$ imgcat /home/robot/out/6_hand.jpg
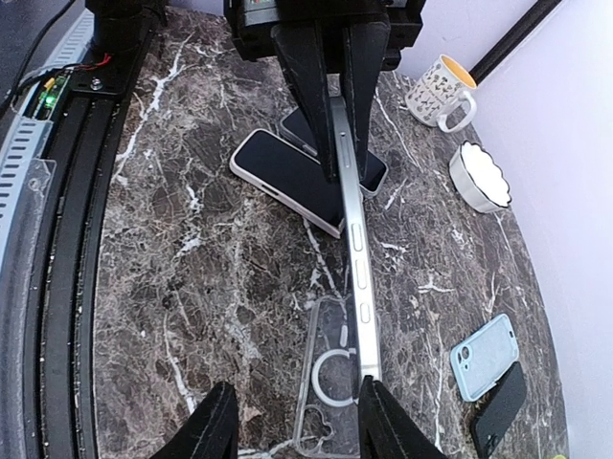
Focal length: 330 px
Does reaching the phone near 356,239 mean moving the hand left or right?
Right for the phone near 356,239.
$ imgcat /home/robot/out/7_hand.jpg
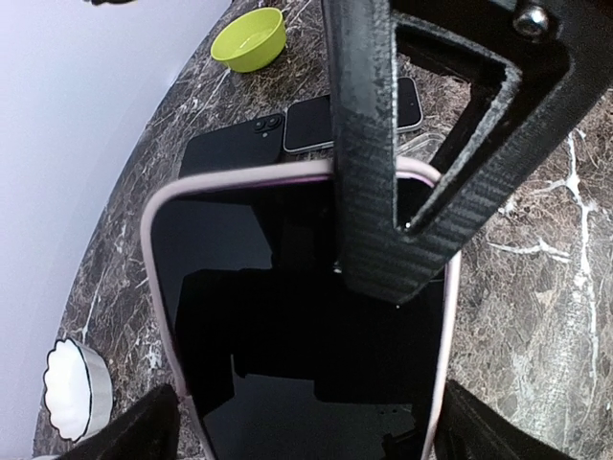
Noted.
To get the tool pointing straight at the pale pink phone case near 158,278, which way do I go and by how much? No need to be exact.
The offset is 4 cm left and 4 cm up.
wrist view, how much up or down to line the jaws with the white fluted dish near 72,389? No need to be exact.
The white fluted dish near 72,389 is 25 cm down.
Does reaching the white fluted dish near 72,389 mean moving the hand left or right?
Left, no doubt.
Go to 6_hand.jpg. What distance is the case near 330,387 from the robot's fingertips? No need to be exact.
Looks like 21 cm.
